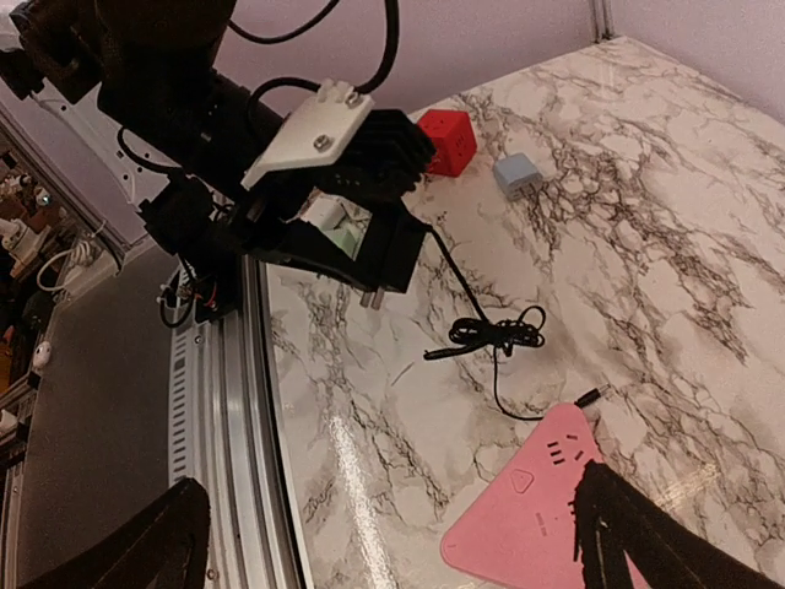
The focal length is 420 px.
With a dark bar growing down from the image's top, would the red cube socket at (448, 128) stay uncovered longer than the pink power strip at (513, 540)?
No
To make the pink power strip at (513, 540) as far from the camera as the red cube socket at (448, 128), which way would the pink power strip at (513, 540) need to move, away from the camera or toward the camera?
Away from the camera
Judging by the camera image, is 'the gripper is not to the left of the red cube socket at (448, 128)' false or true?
False
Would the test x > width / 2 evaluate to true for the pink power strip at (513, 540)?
Yes
